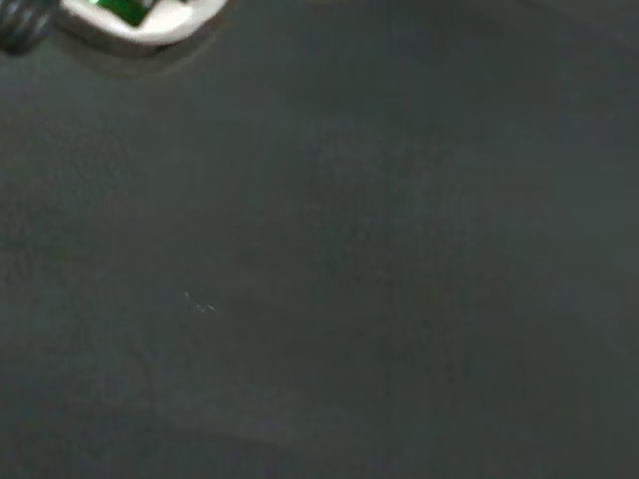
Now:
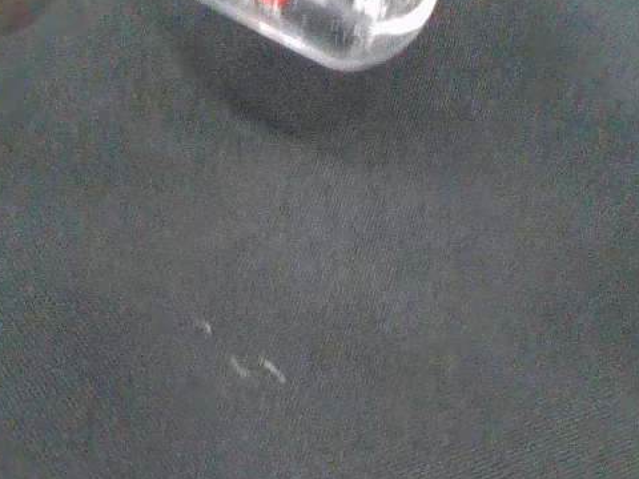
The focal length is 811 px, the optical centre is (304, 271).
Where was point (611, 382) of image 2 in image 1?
[337, 306]
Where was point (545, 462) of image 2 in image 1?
[316, 335]
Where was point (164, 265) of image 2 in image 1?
[168, 267]
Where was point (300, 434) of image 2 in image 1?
[229, 328]
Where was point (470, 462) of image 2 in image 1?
[290, 336]
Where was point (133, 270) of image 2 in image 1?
[157, 269]
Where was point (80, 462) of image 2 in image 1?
[153, 341]
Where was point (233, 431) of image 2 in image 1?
[205, 328]
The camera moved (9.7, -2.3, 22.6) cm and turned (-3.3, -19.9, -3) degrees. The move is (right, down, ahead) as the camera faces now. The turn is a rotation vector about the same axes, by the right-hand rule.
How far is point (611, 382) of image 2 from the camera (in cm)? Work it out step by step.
Match in image 1: (337, 306)
Lens distortion: small
Corrected for the turn = (337, 306) rotated by (3.3, 19.9, 3) degrees = (634, 269)
Parallax in y = 269 - 382 = -113 px
Pixels from centre = 269 - 271 = -2 px
Depth = (focal length * move down - pixels from centre * move ahead) / parallax = (811 * (-2.3) - (-2) * 22.6) / (-113) = (-1865.3 - (-45.2)) / (-113) = -1820.1 / (-113) = 16.1 cm
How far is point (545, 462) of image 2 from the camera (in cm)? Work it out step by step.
Match in image 1: (316, 335)
Lens distortion: small
Corrected for the turn = (316, 335) rotated by (3.3, 19.9, 3) degrees = (608, 299)
Parallax in y = 299 - 462 = -163 px
Pixels from centre = 299 - 271 = 28 px
Depth = (focal length * move down - pixels from centre * move ahead) / parallax = (811 * (-2.3) - 28 * 22.6) / (-163) = (-1865.3 - 632.8) / (-163) = -2498.1 / (-163) = 15.3 cm
